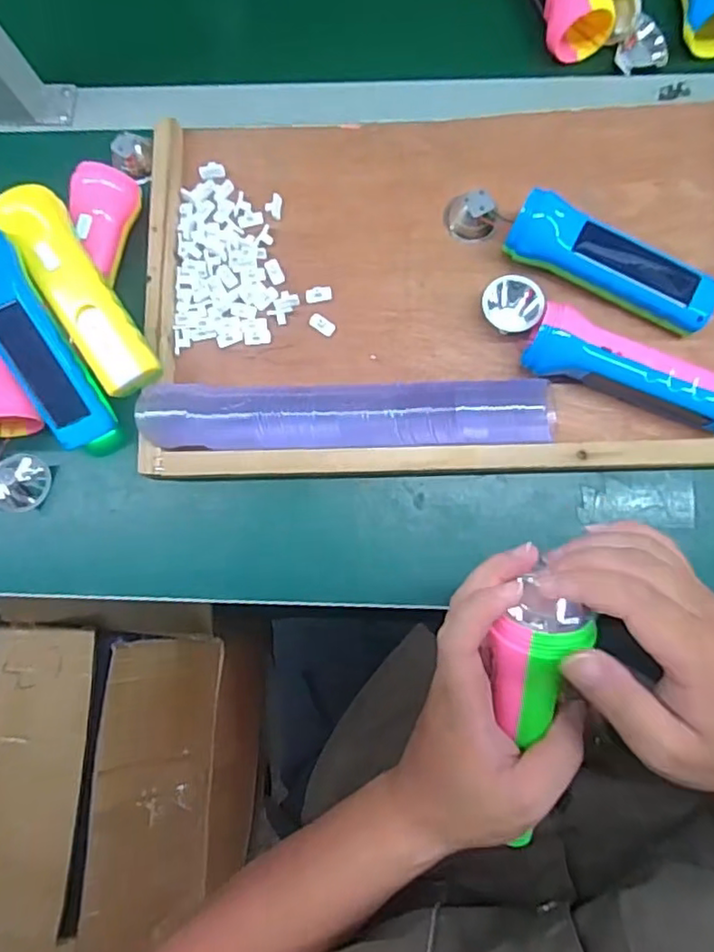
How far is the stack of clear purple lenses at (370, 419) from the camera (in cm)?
44.8
